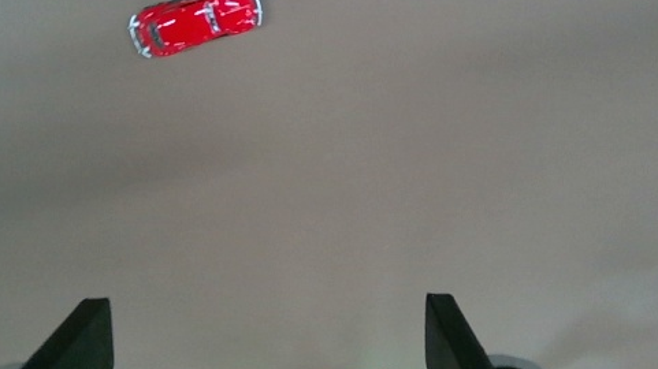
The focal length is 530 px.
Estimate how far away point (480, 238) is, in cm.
60.1
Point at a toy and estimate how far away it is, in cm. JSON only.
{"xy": [199, 18], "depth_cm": 45.8}
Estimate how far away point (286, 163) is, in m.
0.546
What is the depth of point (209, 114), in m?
0.520
